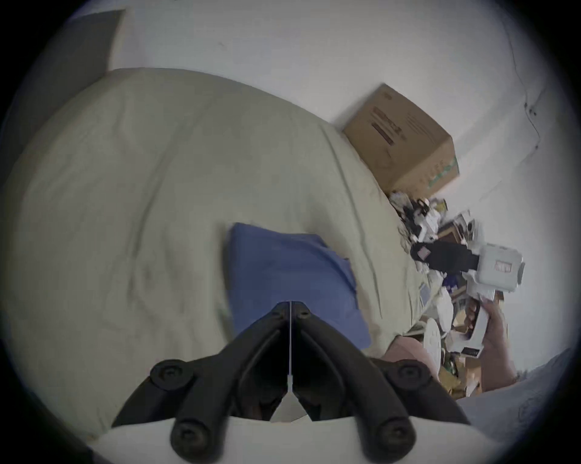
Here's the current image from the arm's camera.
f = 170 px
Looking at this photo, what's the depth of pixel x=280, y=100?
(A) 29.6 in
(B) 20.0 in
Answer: (A) 29.6 in
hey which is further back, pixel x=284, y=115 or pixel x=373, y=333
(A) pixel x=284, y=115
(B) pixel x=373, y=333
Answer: (A) pixel x=284, y=115
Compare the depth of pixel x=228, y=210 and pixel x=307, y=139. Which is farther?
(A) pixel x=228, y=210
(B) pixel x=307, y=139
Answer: (B) pixel x=307, y=139
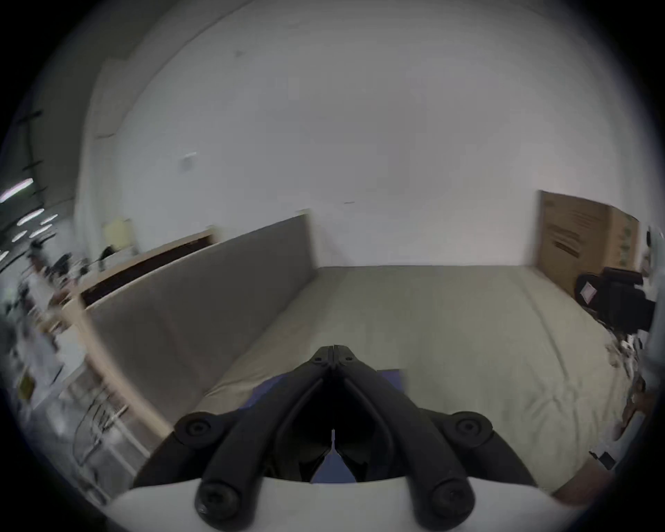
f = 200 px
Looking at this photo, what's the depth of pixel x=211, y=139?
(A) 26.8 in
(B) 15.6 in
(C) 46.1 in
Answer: (C) 46.1 in
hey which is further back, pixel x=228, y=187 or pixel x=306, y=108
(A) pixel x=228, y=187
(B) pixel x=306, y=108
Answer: (A) pixel x=228, y=187
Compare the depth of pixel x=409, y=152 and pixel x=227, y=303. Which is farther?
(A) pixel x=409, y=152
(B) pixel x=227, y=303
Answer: (A) pixel x=409, y=152
